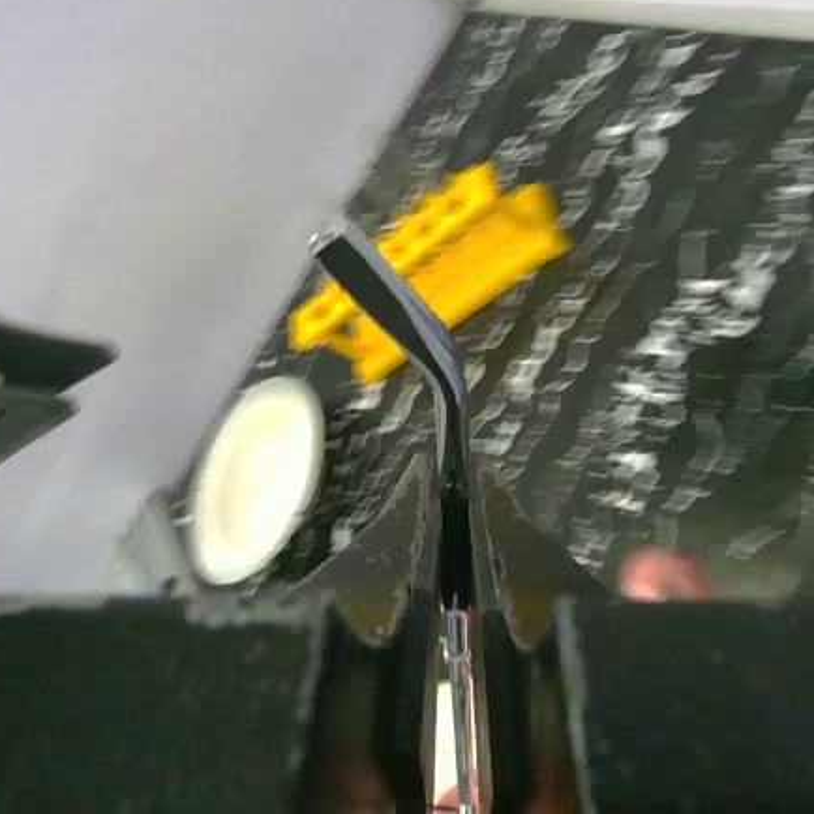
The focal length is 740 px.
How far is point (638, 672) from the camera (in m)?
0.035
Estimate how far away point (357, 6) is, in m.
0.818
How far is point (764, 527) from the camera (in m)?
0.418
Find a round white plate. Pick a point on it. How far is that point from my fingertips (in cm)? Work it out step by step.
Where the fingertips would meet: at (454, 467), depth: about 14.9 cm
Round white plate: at (261, 467), depth: about 76.0 cm
Forward = object depth - fingertip depth = 76.0 - 14.9 = 61.1 cm
Right of the fingertips: about -20.7 cm
Down from the fingertips: about 8.0 cm
Distance = sqrt(forward^2 + right^2 + down^2) = sqrt(61.1^2 + (-20.7)^2 + 8.0^2) = 65.0 cm
